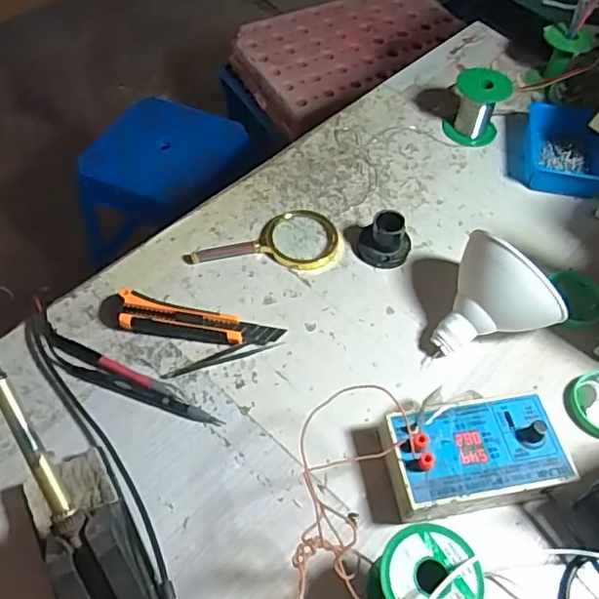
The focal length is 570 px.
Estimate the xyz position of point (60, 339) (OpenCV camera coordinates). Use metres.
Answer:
(-0.233, 0.040, 0.557)

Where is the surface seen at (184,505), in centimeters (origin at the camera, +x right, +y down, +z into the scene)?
(-9.4, 17.0, 47.1)

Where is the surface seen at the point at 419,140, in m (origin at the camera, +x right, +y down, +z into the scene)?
(0.160, -0.210, 0.756)

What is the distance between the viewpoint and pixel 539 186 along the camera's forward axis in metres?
0.708

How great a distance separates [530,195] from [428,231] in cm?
15.0

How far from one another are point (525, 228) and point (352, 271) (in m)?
0.216

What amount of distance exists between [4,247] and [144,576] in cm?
145.8

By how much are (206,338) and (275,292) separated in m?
0.092

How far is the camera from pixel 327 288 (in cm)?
60.9

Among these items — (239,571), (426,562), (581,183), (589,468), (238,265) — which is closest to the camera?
(426,562)

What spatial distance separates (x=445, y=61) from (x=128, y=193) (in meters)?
0.641

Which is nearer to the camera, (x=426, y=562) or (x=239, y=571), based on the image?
(x=426, y=562)

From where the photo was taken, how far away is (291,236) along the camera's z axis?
642 millimetres

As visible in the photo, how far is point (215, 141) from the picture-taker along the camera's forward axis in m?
1.177

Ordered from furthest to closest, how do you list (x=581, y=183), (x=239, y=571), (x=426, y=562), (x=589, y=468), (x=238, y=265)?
(x=581, y=183) → (x=238, y=265) → (x=589, y=468) → (x=239, y=571) → (x=426, y=562)

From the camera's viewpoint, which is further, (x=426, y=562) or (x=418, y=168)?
(x=418, y=168)

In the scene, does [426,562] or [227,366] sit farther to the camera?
[227,366]

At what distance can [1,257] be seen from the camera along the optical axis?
163.2 cm

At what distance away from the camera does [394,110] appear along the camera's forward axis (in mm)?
798

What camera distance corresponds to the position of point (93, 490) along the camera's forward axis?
458 millimetres

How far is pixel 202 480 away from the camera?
1.586 ft

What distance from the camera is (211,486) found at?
0.481 metres

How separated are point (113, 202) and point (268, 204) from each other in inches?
23.08
